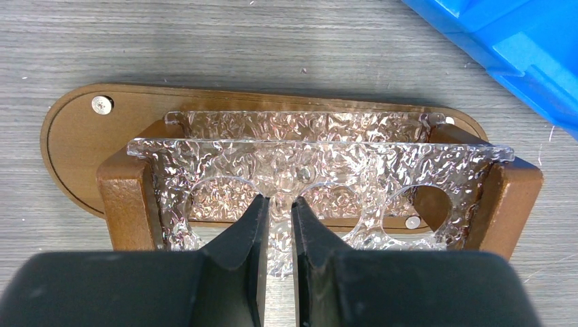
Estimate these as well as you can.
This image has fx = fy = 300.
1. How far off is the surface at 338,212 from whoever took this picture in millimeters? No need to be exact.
160 mm
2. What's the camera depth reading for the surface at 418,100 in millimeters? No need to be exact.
219 mm
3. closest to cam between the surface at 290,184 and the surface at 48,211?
the surface at 290,184
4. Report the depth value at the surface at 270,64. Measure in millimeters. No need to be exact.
202 mm
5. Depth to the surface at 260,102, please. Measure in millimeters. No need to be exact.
185 mm
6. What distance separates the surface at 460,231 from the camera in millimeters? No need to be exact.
149 mm
